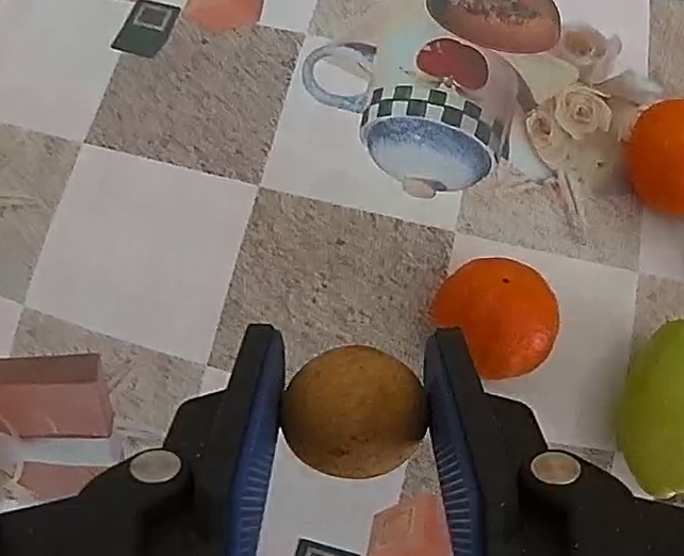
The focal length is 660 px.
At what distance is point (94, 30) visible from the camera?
0.226 metres

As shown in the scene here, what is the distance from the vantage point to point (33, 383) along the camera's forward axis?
196 mm

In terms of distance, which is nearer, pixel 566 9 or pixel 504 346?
pixel 504 346

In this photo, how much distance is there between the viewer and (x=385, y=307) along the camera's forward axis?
0.205m

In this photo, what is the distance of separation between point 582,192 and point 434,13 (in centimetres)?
8.7

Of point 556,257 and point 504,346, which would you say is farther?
point 556,257

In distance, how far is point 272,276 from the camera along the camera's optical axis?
20.6 centimetres

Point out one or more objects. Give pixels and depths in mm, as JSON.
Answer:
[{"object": "home dining table", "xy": [229, 18], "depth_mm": 228}]

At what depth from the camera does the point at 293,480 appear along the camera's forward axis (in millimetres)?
192

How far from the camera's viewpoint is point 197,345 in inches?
7.90

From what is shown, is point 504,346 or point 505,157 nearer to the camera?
point 504,346

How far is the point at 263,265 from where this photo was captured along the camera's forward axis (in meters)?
0.207

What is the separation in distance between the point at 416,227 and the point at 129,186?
9.7cm

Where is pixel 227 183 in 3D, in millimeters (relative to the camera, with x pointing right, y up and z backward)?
(-38, 31, -213)

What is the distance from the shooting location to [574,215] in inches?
8.40

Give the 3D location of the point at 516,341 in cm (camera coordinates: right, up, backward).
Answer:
(4.8, -1.8, -17.5)

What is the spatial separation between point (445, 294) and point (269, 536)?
0.089 metres

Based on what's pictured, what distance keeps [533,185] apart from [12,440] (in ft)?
0.637
